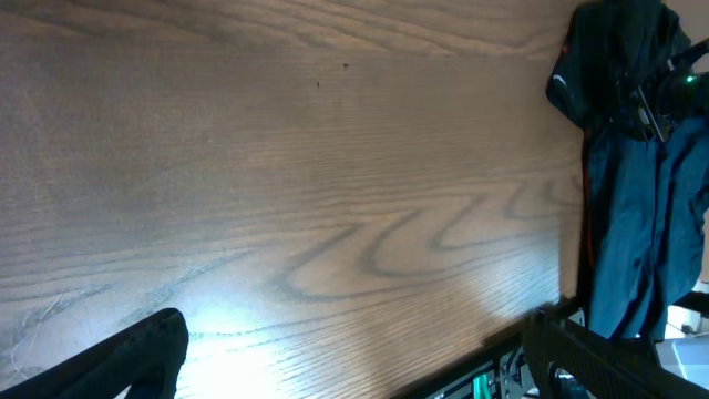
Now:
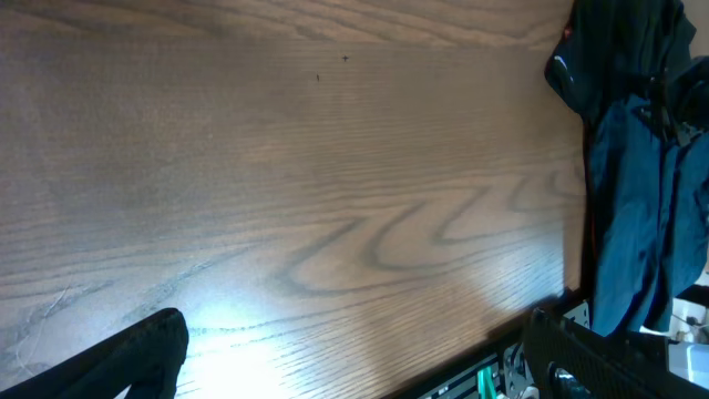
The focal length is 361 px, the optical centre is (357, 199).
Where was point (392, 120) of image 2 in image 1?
[391, 127]
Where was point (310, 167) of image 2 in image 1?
[309, 173]
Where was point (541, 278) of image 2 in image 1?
[537, 286]
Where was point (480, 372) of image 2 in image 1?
[476, 380]
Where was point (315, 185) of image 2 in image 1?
[313, 191]
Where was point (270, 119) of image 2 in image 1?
[270, 124]
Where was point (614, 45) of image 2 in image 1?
[611, 56]
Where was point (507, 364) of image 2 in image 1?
[503, 371]
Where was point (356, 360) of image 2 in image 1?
[352, 367]
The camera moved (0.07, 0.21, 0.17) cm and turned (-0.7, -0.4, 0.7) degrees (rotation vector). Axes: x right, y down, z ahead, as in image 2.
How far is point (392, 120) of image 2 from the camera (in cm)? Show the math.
Same point in image 1: (391, 127)
Lens distortion: small
Corrected for the turn = (391, 127) rotated by (0.7, 0.4, -0.7) degrees = (393, 122)
Shift in y = 122 - 120 = 2 px, too small to triangulate
Depth by eye: about 39.5 cm
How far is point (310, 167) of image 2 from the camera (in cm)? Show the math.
Same point in image 1: (309, 173)
Lens distortion: small
Corrected for the turn = (309, 173) rotated by (0.7, 0.4, -0.7) degrees = (311, 169)
Shift in y = 169 - 167 = 2 px, too small to triangulate
Depth by eye: about 34.7 cm
